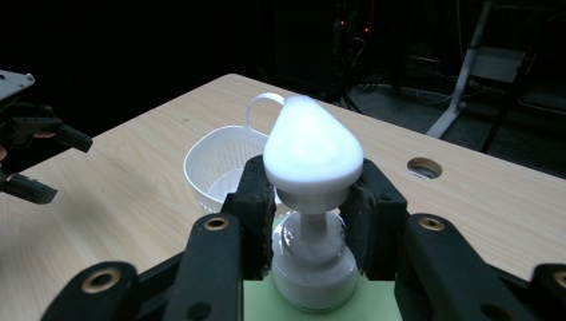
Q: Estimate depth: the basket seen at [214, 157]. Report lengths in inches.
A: 15.2
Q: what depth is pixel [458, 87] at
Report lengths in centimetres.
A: 152.0
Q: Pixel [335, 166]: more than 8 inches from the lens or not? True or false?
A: false
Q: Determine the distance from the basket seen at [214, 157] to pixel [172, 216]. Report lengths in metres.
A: 0.104
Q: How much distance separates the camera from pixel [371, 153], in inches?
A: 18.8
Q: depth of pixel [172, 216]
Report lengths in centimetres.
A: 40.3
